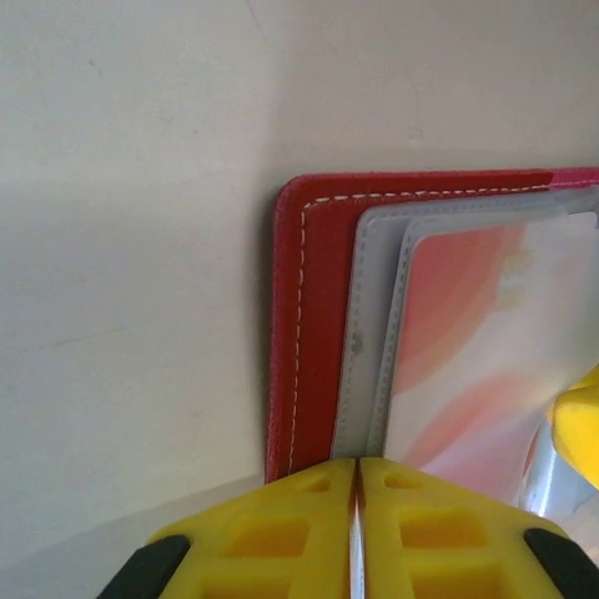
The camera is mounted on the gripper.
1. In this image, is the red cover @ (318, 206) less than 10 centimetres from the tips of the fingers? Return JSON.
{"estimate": true}
